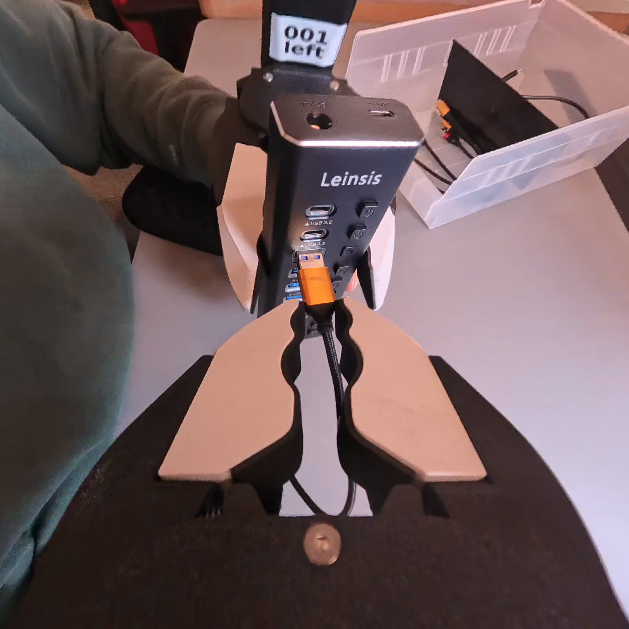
Depth estimate for the spot at (619, 492), please. Reply in plain English. -> Depth: 0.244 m.
How far apart, point to point, are the grey table near (517, 353) and the upright hub near (337, 190)? Reply in plain English. -> It's about 0.272 m.
Under 0.2 m from the camera, the grey table near (517, 353)? (yes/no) -> no
the camera and the upright hub near (337, 190) less than 0.2 m apart? (yes/no) -> yes
need distance the spot at (619, 492) to the spot at (53, 231)
Reply in plain English. -> Roughly 0.487 m.
